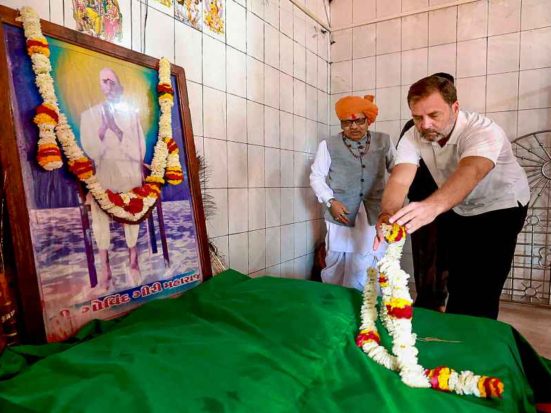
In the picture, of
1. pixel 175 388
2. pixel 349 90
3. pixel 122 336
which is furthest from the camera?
pixel 349 90

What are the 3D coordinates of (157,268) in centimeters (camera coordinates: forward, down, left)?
(161, 27, 51)

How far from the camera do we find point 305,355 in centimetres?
98

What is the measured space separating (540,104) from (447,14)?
3.40 feet

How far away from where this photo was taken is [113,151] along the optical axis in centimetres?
150

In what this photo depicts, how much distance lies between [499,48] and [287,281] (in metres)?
2.70

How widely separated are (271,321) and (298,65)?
2405 millimetres

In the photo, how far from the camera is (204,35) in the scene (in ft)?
6.68

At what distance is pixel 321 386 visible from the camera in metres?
0.90

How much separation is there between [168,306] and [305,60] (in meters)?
2.44

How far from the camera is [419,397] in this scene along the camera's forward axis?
881mm

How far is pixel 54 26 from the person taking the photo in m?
1.33

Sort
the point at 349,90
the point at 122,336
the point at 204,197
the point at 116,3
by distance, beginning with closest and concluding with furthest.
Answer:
the point at 122,336, the point at 116,3, the point at 204,197, the point at 349,90

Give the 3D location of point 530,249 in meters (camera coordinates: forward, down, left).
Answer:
(2.85, 0.34, -1.99)

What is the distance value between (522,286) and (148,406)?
311cm

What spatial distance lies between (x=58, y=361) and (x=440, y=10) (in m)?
3.51

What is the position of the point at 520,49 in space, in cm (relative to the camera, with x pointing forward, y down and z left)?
(281, -121, -188)

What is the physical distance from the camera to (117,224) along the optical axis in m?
1.48

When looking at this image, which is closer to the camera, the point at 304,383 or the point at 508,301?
the point at 304,383

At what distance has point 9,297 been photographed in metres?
1.13

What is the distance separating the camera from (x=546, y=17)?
271cm

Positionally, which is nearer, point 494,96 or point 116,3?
point 116,3

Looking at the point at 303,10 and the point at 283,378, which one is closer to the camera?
the point at 283,378
